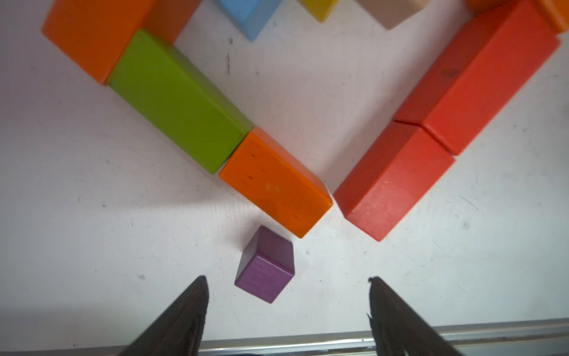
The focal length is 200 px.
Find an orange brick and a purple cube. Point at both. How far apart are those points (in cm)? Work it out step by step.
Orange brick: at (261, 169), depth ~ 10.5 cm
Purple cube: at (265, 271), depth ~ 12.5 cm
Gap in the image plane ~ 5.9 cm
Depth gap = 12.5 - 10.5 = 2.0 cm
Distance = sqrt(gap in the image plane**2 + depth gap**2) = sqrt(5.9**2 + 2.0**2) = 6.2 cm
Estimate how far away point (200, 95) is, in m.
0.093
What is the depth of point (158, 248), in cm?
15.4
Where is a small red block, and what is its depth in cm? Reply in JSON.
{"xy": [406, 161], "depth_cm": 10.7}
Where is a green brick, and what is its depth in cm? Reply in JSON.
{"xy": [155, 78], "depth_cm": 9.0}
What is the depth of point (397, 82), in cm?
12.1
